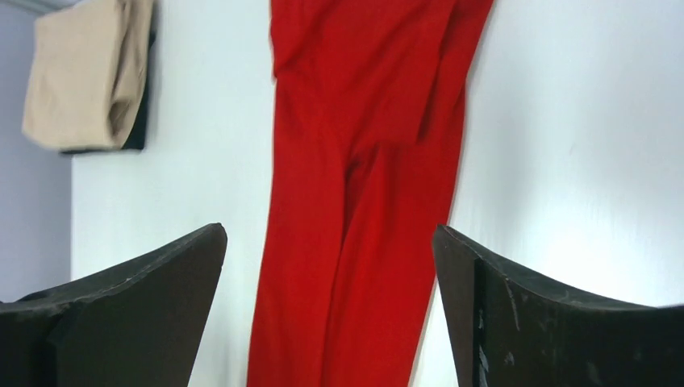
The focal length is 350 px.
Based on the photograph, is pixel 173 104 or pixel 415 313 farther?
pixel 173 104

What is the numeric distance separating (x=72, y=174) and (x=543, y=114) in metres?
0.750

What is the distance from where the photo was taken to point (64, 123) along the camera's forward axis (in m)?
0.529

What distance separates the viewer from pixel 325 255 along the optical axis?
36.4 cm

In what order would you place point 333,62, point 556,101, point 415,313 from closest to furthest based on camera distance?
point 556,101 < point 415,313 < point 333,62

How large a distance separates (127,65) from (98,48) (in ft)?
0.171

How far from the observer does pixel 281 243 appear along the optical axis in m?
0.393

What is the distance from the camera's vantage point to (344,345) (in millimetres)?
351

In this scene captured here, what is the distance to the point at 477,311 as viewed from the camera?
0.097m

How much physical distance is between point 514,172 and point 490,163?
1.9 cm

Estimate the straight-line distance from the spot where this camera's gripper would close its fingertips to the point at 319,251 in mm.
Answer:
223

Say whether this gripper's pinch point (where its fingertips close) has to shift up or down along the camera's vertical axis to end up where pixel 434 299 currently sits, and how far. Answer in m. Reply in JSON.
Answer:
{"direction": "down", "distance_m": 0.079}

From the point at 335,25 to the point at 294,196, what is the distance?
0.605 ft

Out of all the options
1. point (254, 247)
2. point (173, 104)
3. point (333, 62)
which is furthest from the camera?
point (173, 104)

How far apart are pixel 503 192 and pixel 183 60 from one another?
0.440 meters

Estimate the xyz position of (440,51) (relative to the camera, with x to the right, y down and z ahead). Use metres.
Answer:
(0.090, -0.124, 0.303)

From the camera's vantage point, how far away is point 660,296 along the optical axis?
0.774 feet

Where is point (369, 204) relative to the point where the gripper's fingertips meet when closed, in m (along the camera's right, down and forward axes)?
(0.036, -0.005, 0.189)

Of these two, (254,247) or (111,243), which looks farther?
(111,243)

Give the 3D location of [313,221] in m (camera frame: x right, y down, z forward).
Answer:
(-0.027, 0.032, 0.372)

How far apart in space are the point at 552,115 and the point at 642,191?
3.15 inches

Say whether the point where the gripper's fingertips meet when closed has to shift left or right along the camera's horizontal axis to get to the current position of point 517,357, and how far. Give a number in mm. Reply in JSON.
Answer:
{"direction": "right", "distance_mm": 45}

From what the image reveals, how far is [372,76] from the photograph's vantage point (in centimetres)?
33.4

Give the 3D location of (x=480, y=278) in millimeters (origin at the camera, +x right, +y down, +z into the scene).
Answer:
(39, 24, 94)

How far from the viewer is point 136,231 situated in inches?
21.05

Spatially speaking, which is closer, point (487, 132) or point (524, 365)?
point (524, 365)

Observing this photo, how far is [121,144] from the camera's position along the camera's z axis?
482 mm
